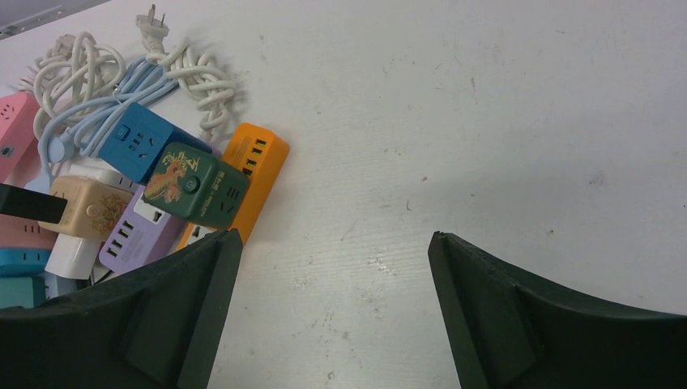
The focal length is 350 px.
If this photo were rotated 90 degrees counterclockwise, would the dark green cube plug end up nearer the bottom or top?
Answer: Bottom
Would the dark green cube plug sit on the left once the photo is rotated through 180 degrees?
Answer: No
